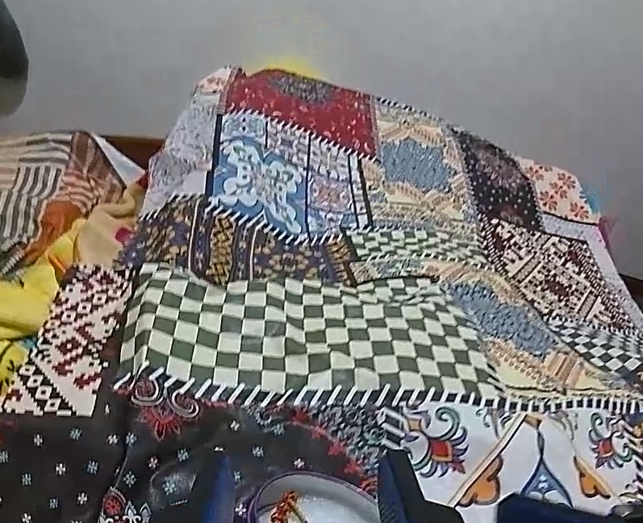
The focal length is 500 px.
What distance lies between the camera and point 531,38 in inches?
53.22

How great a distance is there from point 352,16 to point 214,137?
942 millimetres

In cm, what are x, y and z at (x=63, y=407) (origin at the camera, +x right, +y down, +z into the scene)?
(-15.1, 8.0, 25.2)

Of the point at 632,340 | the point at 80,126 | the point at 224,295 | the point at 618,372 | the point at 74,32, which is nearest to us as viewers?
the point at 224,295

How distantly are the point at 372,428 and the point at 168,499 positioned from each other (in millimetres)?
128

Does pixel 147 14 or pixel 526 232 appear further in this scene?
pixel 147 14

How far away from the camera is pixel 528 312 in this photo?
1.623ft

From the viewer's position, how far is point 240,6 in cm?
132.0

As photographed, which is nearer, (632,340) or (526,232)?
(632,340)

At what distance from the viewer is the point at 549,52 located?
4.498 feet

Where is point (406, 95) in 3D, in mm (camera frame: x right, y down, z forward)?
(263, -527, 1488)

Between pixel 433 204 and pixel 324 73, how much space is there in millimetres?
915

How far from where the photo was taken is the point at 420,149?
777 mm

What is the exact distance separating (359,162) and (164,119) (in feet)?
3.337

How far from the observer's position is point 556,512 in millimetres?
143

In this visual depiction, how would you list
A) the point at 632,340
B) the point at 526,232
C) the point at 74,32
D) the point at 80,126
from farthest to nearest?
the point at 80,126, the point at 74,32, the point at 526,232, the point at 632,340

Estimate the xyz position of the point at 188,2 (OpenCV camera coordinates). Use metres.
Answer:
(-0.382, -0.784, 1.300)

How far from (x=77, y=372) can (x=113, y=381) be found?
2.9cm

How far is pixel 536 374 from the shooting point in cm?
34.8

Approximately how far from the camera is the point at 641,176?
1.598 metres

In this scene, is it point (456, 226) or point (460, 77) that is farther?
point (460, 77)

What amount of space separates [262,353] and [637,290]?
2.121 m

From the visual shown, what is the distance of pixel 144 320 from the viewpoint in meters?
0.303
